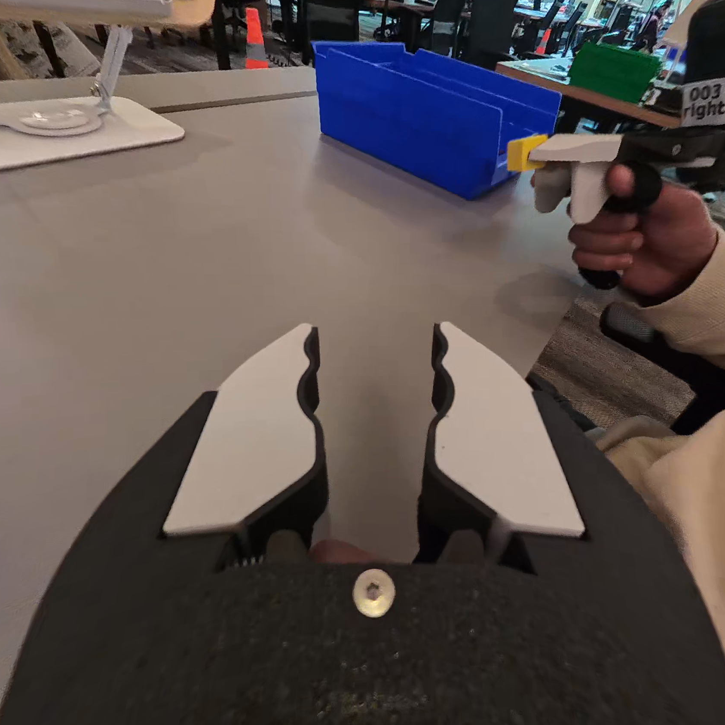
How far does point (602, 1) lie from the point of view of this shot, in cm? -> It's roughly 458.3 cm from the lens.
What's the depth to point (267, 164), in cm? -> About 42.2 cm.
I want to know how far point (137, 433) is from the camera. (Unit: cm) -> I'd say 19.0 cm.
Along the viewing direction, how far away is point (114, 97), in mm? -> 481 mm.
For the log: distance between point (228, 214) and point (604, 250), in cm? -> The distance is about 34.3 cm.
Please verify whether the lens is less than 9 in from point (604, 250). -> no
